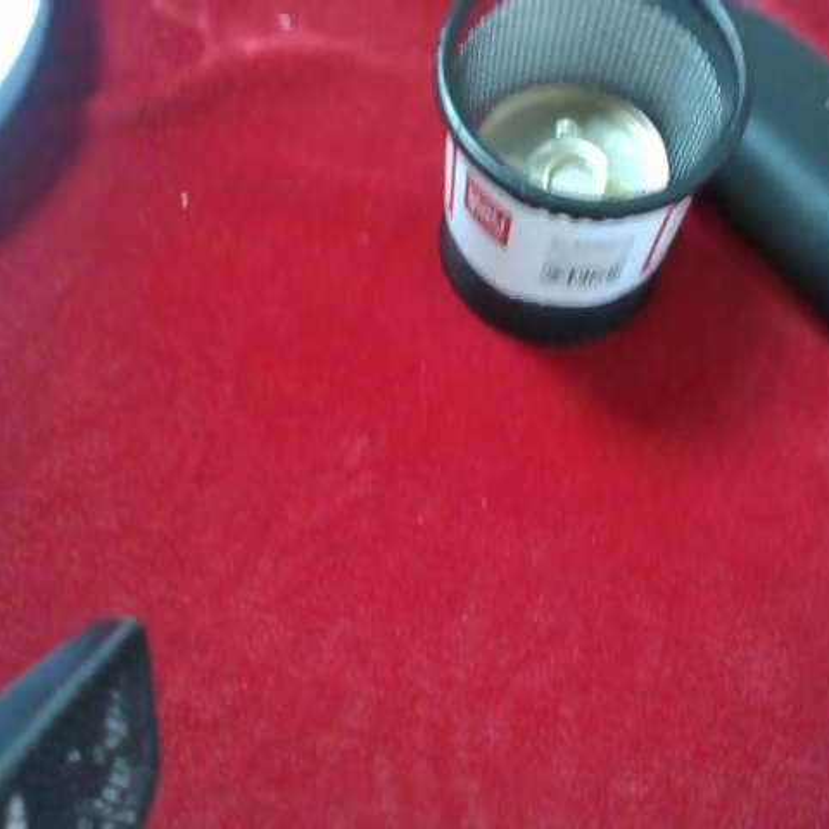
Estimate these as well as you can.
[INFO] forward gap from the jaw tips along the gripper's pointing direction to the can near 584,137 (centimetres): 25.7
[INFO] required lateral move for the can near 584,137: right
